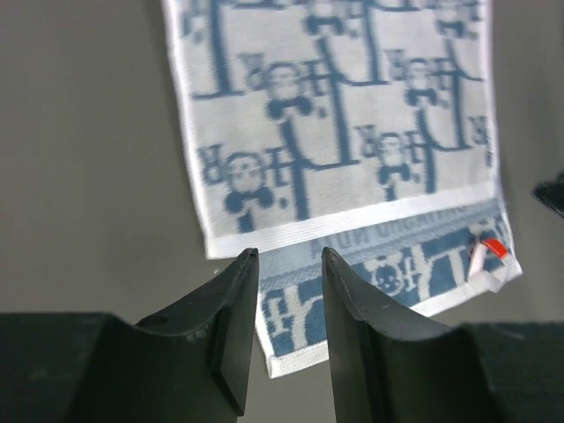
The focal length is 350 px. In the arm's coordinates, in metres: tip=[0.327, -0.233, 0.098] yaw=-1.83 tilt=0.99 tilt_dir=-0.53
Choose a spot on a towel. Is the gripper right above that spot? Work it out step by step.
Towel: pixel (336, 116)
Spot straight below the gripper: (244, 249)
Error right in the picture: about 0.065 m
Error up in the picture: about 0.094 m
Picture right, in the arm's axes = (cos(yaw), sin(yaw)) = (cos(-1.83), sin(-1.83)) = (-0.256, -0.967)
Picture up, in the arm's axes = (-sin(yaw), cos(yaw)) = (0.967, -0.256)
Move = error right * picture right + error up * picture up = 0.065 * (-0.256, -0.967) + 0.094 * (0.967, -0.256) = (0.074, -0.087) m
Goal = tip + move = (0.327, -0.233) + (0.074, -0.087) = (0.401, -0.320) m
Length of the move = sqrt(0.074^2 + (-0.087)^2) = 0.114 m
Lined up (within 0.02 m)? 0.114 >= 0.02, so no
